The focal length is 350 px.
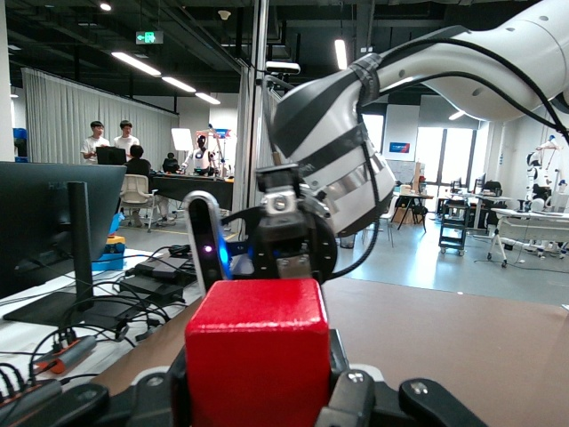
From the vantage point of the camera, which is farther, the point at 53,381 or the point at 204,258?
the point at 53,381

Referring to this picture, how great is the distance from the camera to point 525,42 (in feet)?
1.31

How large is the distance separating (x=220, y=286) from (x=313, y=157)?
255 mm

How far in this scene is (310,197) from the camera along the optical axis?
1.134ft

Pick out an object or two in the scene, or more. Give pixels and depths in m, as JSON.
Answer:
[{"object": "shared red block", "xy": [256, 360], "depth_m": 0.111}]

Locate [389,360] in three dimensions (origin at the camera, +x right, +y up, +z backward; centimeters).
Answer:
(22.8, -31.8, -76.1)

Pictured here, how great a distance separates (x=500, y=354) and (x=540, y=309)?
472 mm

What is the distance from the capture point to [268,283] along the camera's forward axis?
15.1 centimetres

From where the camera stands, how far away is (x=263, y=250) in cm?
30.0

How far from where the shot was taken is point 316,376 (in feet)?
0.37

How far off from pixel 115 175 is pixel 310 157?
88.9cm

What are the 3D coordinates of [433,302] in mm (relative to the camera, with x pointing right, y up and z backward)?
(483, -283, -1135)

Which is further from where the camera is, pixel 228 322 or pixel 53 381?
pixel 53 381

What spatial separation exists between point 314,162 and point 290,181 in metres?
0.07

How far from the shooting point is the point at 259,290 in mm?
143

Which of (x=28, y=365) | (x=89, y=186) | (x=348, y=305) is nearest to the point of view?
(x=28, y=365)

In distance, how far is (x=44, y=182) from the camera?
80.5 centimetres

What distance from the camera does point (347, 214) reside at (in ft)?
1.26
